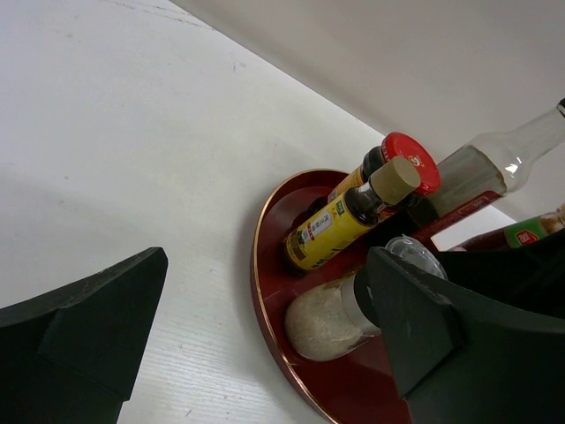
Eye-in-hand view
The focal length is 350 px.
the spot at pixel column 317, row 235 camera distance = 11.8 inches
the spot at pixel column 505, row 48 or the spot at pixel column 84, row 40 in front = The spot at pixel column 84, row 40
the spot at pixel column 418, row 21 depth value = 19.4 inches
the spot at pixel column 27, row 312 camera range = 3.1 inches
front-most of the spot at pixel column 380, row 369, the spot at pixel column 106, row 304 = The spot at pixel column 106, row 304
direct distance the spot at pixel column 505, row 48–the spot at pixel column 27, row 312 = 25.3 inches
